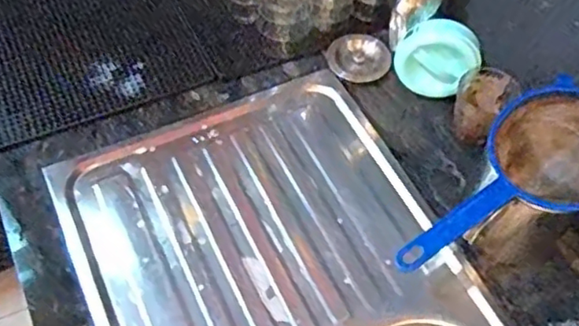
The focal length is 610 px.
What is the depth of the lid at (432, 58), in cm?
76.2
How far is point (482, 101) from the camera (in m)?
0.71
